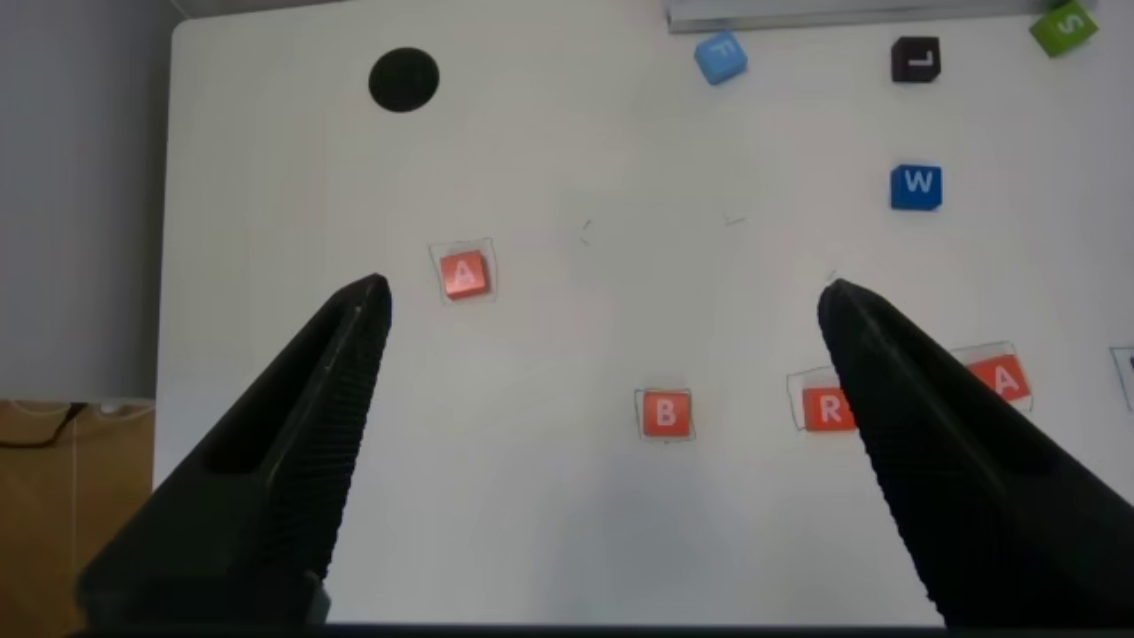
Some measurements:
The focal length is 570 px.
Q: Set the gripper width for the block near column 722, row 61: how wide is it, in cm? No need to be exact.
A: 3
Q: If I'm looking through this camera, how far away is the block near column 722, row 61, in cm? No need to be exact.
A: 44
